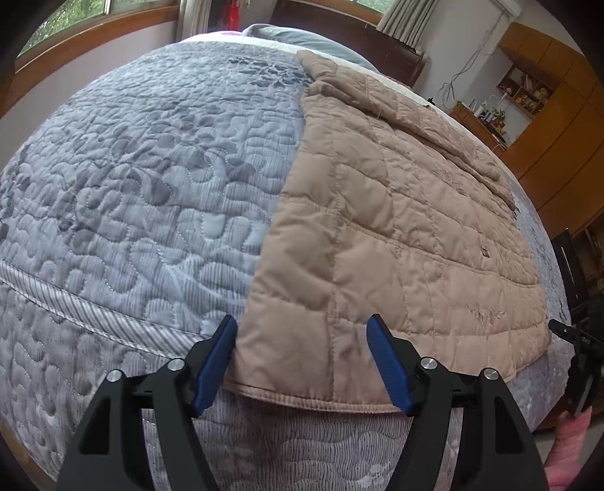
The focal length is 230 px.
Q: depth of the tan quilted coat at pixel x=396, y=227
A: 17.0 cm
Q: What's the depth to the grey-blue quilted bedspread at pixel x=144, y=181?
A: 14.0 cm
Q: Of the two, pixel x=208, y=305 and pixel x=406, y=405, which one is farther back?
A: pixel x=208, y=305
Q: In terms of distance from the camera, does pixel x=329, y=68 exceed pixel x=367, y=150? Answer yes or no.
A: yes
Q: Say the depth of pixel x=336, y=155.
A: 17.7 cm
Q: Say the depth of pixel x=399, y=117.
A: 27.2 cm
